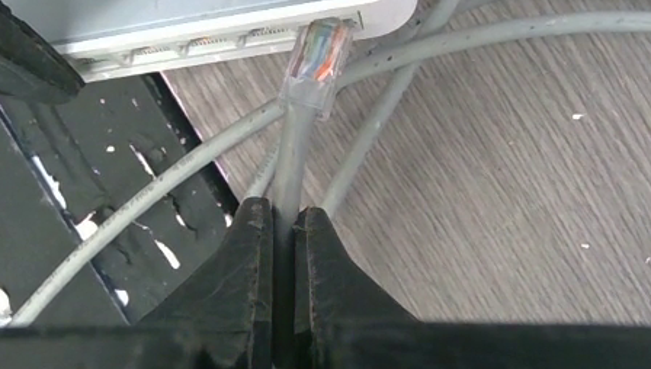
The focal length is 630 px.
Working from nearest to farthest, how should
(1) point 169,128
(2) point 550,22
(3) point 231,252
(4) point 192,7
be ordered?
1. (3) point 231,252
2. (4) point 192,7
3. (2) point 550,22
4. (1) point 169,128

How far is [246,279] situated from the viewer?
0.311 ft

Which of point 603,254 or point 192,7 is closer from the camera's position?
point 192,7

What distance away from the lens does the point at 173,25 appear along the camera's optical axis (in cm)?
13.5

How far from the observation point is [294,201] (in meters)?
0.14

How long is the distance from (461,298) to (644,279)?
0.07 meters

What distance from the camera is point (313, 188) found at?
0.25 metres

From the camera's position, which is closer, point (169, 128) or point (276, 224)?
point (276, 224)

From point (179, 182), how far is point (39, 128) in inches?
2.80

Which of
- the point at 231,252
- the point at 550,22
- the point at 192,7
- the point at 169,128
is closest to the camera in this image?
the point at 231,252

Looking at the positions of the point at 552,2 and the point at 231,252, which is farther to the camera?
the point at 552,2

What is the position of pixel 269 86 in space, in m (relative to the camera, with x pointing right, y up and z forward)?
(-0.022, 0.038, 0.242)

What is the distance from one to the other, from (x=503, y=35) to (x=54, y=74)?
155 mm

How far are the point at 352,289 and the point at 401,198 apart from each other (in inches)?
6.14

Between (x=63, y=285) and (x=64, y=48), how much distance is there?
150mm

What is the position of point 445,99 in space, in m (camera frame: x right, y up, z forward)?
(0.045, 0.032, 0.238)

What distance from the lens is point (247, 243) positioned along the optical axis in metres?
0.11

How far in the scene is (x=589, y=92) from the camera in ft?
0.77

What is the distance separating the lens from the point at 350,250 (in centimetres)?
25.1

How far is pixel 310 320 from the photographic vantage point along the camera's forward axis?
0.264 feet

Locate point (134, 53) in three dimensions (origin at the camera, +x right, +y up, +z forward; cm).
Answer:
(-4.6, 3.2, 14.7)

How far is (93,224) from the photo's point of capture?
256mm

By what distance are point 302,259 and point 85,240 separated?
18.0 cm
